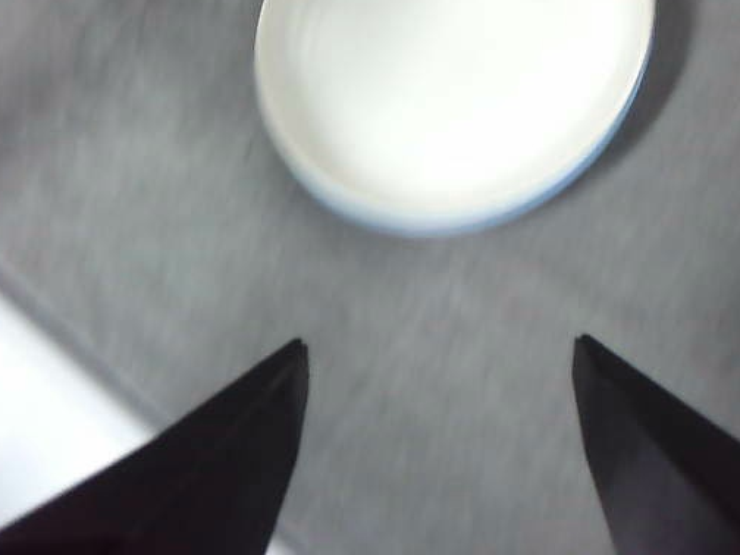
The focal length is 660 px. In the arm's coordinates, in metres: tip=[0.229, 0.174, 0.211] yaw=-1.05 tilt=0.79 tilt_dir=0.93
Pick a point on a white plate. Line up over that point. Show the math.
White plate: at (452, 33)
Going straight down, the gripper lands at: (596, 404)
Gap right in the picture ≈ -0.058 m
Gap up in the picture ≈ 0.186 m
Picture right, in the arm's axes = (cos(yaw), sin(yaw)) = (cos(-1.05), sin(-1.05)) = (0.498, -0.867)
Picture up, in the arm's axes = (-sin(yaw), cos(yaw)) = (0.867, 0.498)
Move = gap right × picture right + gap up × picture up = -0.058 × (0.498, -0.867) + 0.186 × (0.867, 0.498) = (0.132, 0.143) m
Target = tip + move = (0.229, 0.174) + (0.132, 0.143) = (0.361, 0.317) m
Length of the move = √(0.132² + 0.143²) = 0.195 m
Lined up to begin with (within 0.02 m)? 0.195 ≥ 0.02, so no
